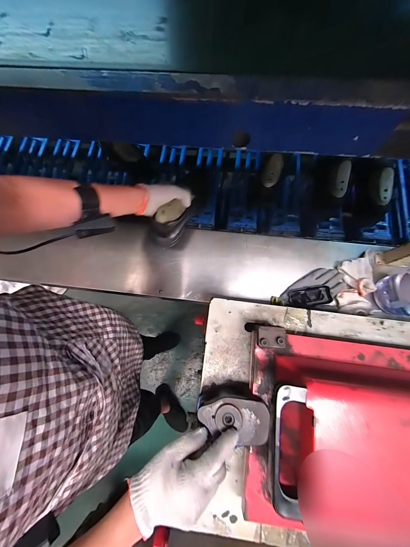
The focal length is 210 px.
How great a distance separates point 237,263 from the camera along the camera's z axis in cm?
64.6

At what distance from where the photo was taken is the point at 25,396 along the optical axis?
0.199 metres

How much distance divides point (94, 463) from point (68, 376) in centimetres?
19.8

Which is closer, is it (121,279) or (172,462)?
(172,462)

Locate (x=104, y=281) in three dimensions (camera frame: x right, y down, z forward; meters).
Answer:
(-0.307, 0.025, 0.632)

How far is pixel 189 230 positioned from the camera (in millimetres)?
656

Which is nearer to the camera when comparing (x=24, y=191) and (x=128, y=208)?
(x=24, y=191)

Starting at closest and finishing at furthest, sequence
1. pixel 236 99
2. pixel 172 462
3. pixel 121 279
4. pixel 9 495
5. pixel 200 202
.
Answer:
pixel 9 495 → pixel 236 99 → pixel 172 462 → pixel 121 279 → pixel 200 202

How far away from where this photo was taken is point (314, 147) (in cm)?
30.7

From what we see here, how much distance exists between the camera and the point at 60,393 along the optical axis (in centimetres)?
24.6

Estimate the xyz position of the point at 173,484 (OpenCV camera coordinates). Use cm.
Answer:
(-4.3, 28.8, 28.3)

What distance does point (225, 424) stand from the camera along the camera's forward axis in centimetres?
32.9

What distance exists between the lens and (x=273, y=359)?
0.374 meters

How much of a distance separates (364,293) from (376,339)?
20.7 cm

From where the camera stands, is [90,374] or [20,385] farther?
[90,374]

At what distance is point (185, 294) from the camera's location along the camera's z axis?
0.618m

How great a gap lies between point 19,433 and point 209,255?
0.537 metres

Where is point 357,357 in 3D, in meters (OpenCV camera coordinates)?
(0.275, 0.151, 0.374)

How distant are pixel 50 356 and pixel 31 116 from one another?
378 millimetres

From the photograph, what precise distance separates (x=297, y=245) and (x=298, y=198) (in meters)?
0.673

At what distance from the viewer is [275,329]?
0.379 meters

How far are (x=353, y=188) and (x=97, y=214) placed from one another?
1087mm

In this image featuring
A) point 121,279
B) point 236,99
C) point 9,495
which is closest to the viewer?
point 9,495
